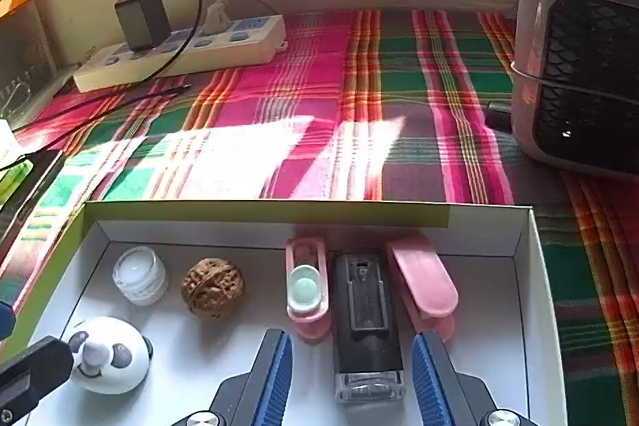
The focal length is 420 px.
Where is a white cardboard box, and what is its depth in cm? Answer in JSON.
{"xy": [541, 324], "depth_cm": 14.9}
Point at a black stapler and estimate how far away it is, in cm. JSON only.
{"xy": [365, 317], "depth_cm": 16.2}
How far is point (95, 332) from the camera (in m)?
0.164
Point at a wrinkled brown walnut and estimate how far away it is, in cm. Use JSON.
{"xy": [214, 287], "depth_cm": 17.9}
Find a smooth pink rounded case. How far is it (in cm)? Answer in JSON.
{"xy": [422, 287], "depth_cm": 16.5}
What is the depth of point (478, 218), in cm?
18.1
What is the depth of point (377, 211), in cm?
18.7
